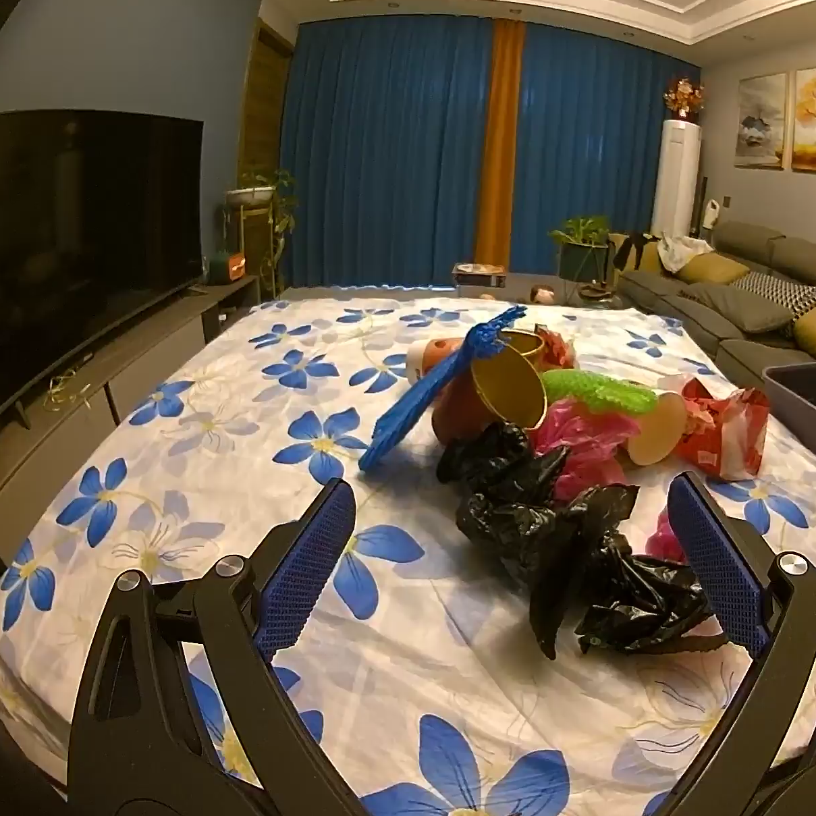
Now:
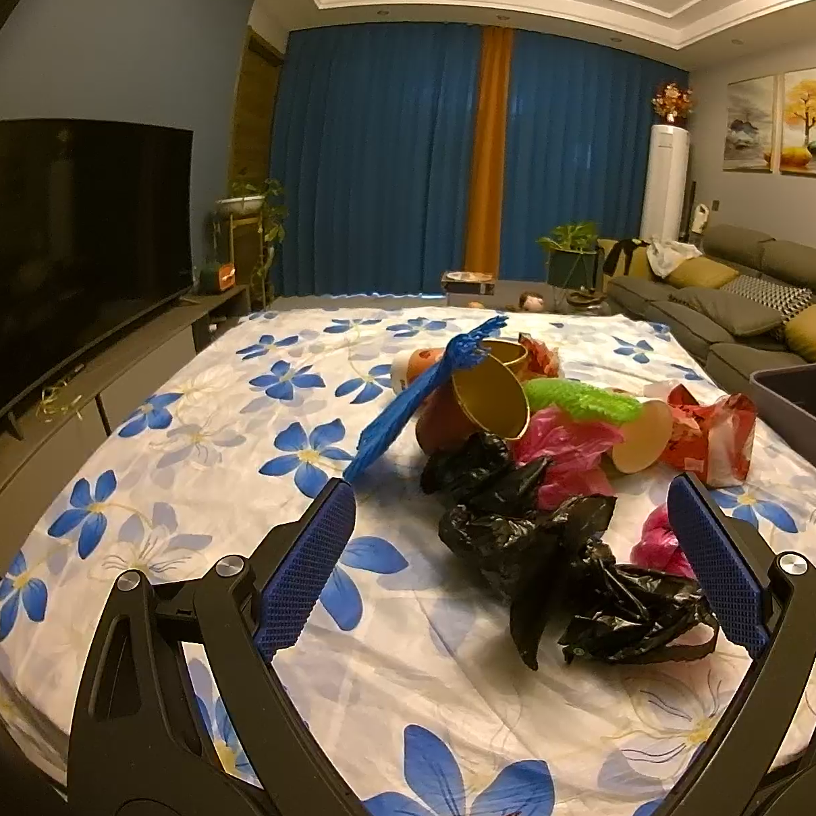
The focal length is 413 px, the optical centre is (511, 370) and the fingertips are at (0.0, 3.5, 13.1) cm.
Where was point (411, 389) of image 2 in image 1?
[428, 379]
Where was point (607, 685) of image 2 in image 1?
[623, 675]
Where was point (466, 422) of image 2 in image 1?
[484, 412]
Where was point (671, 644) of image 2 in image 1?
[686, 635]
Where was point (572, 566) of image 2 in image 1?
[590, 556]
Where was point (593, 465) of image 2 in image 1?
[610, 456]
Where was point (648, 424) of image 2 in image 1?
[663, 417]
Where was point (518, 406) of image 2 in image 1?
[536, 396]
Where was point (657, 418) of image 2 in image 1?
[671, 410]
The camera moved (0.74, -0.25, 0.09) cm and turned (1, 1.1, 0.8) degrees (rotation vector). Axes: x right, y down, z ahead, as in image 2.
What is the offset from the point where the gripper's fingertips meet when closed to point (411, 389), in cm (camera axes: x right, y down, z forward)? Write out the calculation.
Same point in image 1: (428, 379)
Lens distortion: small
With the camera's turn undone = (428, 379) rotated by (-1, -1.1, -0.8) degrees = (420, 387)
Parallax in x = 420 - 411 = 9 px, too small to triangulate
Depth by eye ~ 29.2 cm
Right of the camera = (x - centre x) * depth / focal length = (411 - 511) * 29.2 / 413 = -7.1 cm
Down from the camera = (y - centre y) * depth / focal length = (389 - 370) * 29.2 / 413 = 1.3 cm
From the fingertips = (right, down, depth) - fingertips = (-7.1, 1.3, 29.2) - (0.0, 3.5, 13.1) = (-7.1, -2.2, 16.1) cm
If I closed now, would that point be between the fingertips? no
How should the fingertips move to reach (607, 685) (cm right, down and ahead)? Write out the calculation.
Same point in image 1: (623, 675)
Lens distortion: too large to triangulate
Depth by eye ~ 17.0 cm
Right of the camera ~ 5.2 cm
Down from the camera ~ 17.0 cm
From the fingertips = (right, down, depth) - fingertips = (5.2, 17.0, 17.0) - (0.0, 3.5, 13.1) = (5.2, 13.5, 3.9) cm
If I closed now, would that point be between the fingertips? no
